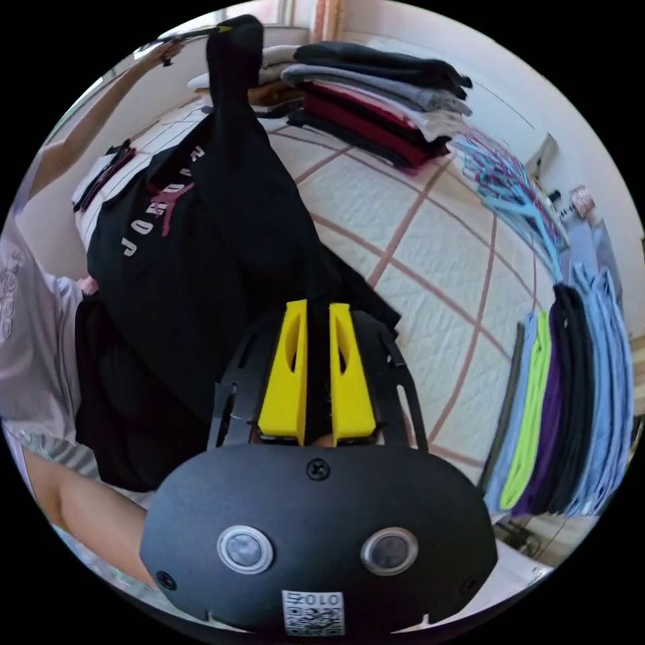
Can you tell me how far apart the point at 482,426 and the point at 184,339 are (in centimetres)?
36.8

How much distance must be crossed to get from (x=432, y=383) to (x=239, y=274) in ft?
0.76

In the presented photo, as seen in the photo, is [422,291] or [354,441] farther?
[422,291]

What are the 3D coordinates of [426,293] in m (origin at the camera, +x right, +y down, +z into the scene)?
(0.118, -0.041, 0.194)

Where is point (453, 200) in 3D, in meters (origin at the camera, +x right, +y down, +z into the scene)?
(0.226, -0.224, 0.236)

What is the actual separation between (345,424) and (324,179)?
0.919 ft

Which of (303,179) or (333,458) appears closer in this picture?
(333,458)

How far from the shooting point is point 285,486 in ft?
0.13

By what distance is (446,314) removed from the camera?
7.58 inches

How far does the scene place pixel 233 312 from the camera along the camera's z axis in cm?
17.1

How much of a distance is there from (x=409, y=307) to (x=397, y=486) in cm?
17.8

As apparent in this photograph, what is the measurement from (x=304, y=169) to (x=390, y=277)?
197 mm

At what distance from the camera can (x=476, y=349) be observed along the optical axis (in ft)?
0.62

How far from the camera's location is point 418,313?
18.9cm

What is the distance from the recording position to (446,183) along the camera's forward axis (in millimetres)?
245

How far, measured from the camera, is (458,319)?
0.19 m

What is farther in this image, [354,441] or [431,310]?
[431,310]

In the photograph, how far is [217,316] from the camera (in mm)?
170

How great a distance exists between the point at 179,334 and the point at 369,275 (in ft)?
0.68

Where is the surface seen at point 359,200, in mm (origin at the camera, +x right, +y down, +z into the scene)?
(46, -165, 208)

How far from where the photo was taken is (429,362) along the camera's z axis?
181 millimetres

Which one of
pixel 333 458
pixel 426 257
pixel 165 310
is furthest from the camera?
pixel 426 257

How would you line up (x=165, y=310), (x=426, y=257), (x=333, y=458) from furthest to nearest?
1. (x=426, y=257)
2. (x=165, y=310)
3. (x=333, y=458)
